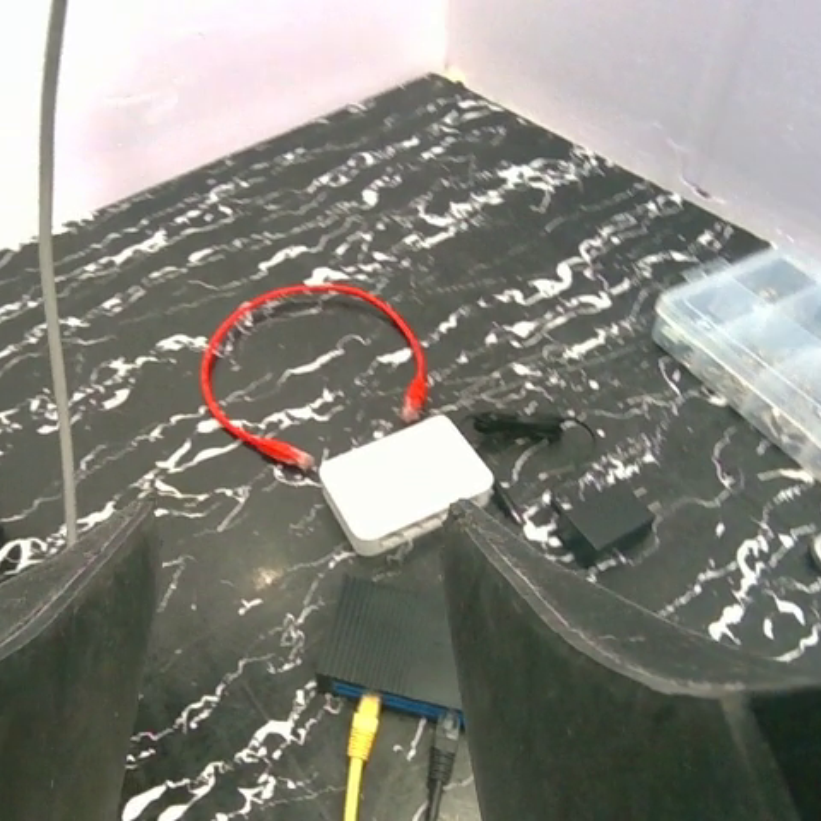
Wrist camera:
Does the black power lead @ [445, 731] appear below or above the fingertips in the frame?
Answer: below
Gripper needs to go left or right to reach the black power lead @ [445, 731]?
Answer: right
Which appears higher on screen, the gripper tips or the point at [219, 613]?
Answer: the gripper tips
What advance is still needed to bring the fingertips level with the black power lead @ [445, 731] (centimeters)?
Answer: 4.8
